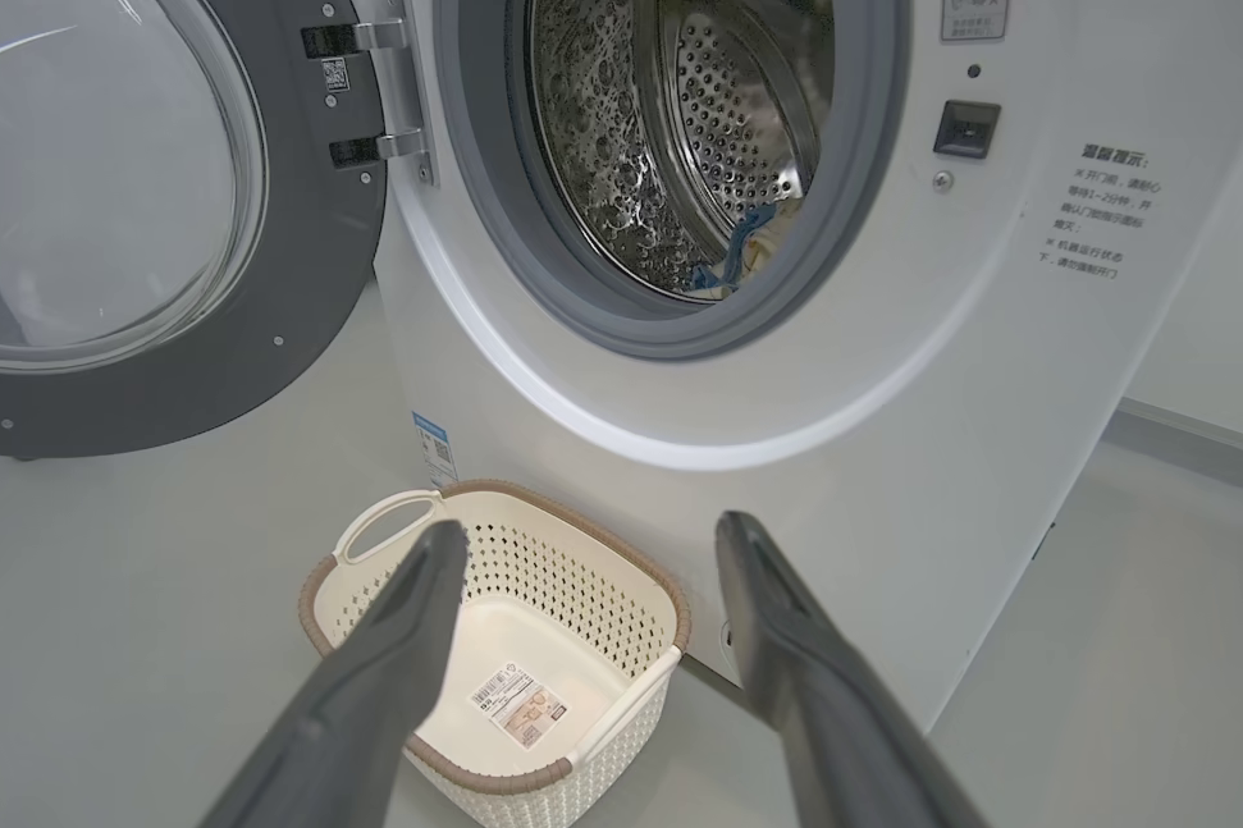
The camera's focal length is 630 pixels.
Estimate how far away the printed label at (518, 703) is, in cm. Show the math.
Real size: about 7.3 cm
Endpoints: (490, 677), (547, 730)
Apparent size = sqrt((547 - 490)^2 + (730 - 677)^2) = 78 px
Distance from the camera = focal length * real size / apparent size = 630 * 7.3 / 78 = 59.0 cm
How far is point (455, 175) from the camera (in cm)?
50.1
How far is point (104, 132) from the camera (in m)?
0.381
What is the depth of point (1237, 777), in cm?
50.3
